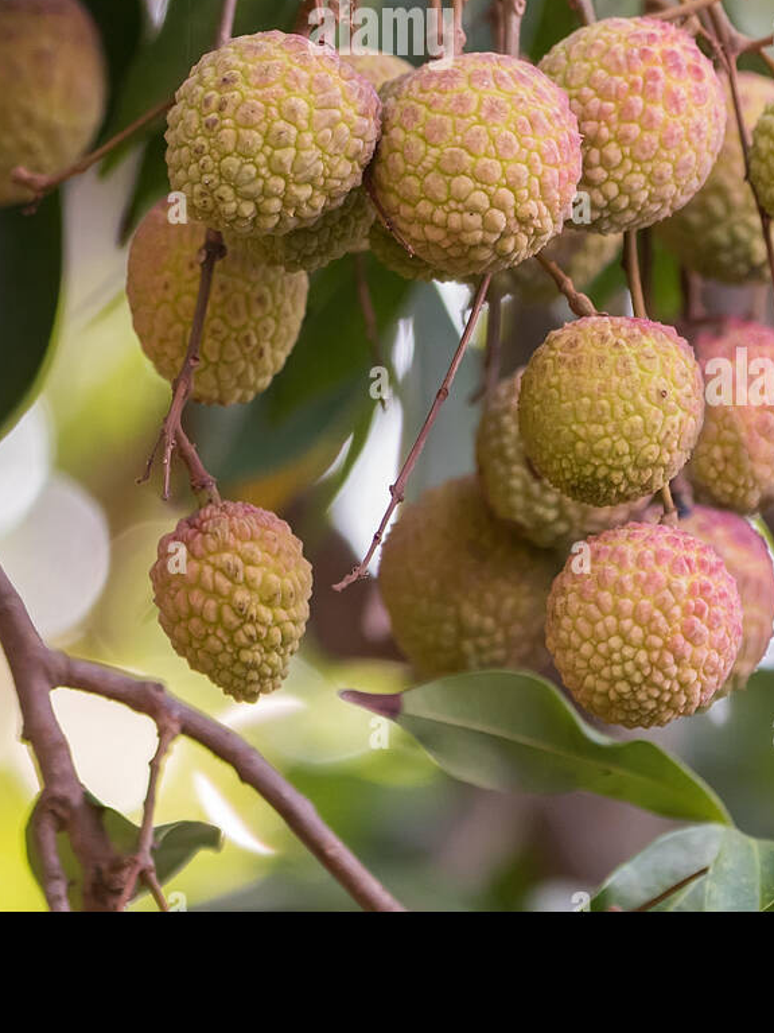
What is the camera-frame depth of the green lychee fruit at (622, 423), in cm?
102.6
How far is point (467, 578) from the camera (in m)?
1.094
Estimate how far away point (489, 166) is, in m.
1.011
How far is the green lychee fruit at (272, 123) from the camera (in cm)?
101.1
